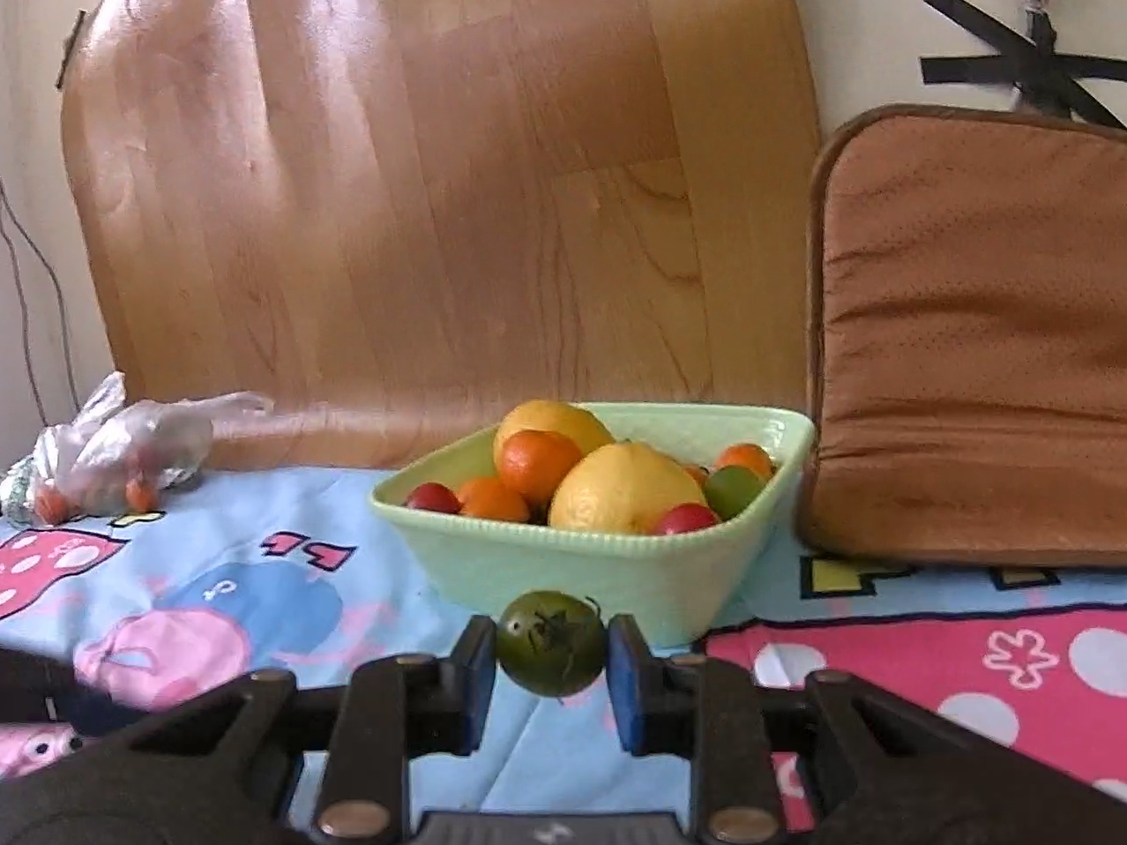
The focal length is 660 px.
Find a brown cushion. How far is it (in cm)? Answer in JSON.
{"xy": [1041, 361], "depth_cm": 32.1}
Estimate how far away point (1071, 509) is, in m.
0.25
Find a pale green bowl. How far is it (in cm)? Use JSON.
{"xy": [674, 584], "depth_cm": 21.4}
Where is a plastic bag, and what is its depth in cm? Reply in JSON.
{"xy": [85, 464], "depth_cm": 47.4}
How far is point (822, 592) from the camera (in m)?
0.25
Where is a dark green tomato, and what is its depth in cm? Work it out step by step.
Pixel: (551, 639)
Opposite edges: (551, 591), (551, 697)
Size in pixels = 697 − 591 = 106 px
True size ≈ 2.4 cm
Depth = focal length × true size / size in pixels = 660 × 2.4 / 106 = 14.9 cm
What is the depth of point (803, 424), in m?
0.30
